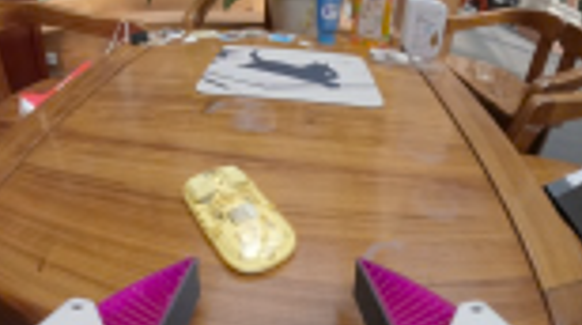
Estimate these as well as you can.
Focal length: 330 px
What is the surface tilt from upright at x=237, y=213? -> Approx. 81 degrees
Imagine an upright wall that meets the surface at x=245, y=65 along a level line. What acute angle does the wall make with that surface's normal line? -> Approx. 1 degree
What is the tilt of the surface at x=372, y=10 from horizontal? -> Approx. 88 degrees
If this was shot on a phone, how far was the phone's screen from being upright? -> Approx. 37 degrees
